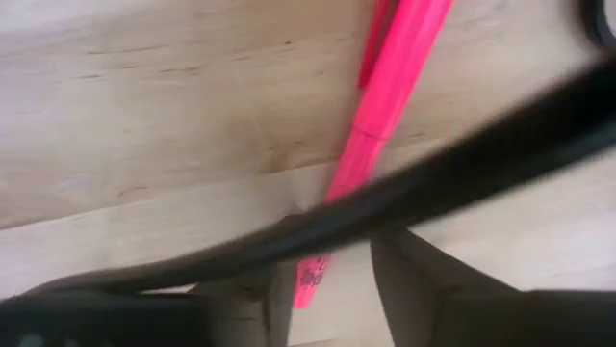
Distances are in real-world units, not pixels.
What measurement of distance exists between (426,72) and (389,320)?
0.228ft

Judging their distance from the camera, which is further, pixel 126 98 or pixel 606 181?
pixel 606 181

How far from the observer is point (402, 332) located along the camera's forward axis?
0.265ft

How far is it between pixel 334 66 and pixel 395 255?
0.171 ft

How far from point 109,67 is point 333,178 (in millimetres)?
66

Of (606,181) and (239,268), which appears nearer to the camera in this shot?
(239,268)

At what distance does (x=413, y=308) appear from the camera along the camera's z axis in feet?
0.243

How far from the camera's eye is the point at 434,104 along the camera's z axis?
0.085m

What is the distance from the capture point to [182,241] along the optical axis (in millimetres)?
106

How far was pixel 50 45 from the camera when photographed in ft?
0.240

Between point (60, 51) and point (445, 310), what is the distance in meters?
0.104

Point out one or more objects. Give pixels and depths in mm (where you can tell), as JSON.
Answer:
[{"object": "black cable", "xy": [434, 183]}, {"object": "pink marker", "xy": [386, 96], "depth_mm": 76}]

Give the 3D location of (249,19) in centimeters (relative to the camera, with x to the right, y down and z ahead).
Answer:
(-1.3, -3.6, 7.2)

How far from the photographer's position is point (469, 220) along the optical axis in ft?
0.357

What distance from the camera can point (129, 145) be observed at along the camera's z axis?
8.7 cm

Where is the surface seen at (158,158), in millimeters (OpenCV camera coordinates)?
(-42, -5, 90)

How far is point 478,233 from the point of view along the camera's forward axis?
11.3cm

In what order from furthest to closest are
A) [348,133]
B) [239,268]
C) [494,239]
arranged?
[494,239] → [348,133] → [239,268]
